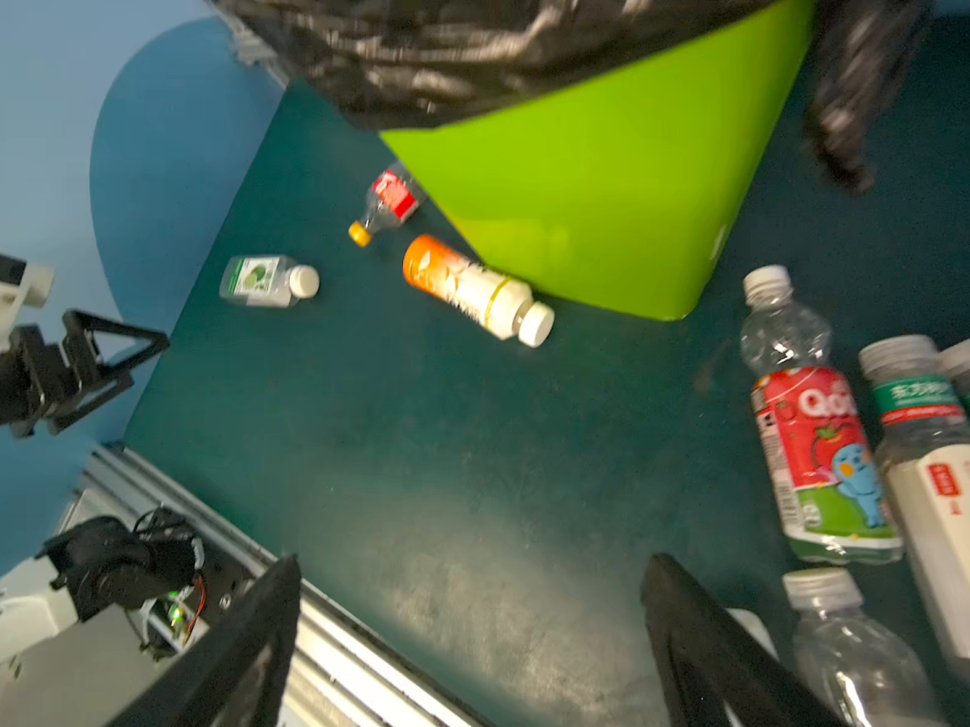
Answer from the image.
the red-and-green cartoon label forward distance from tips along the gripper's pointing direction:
14.9 centimeters
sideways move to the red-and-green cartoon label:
24.9 centimeters to the right
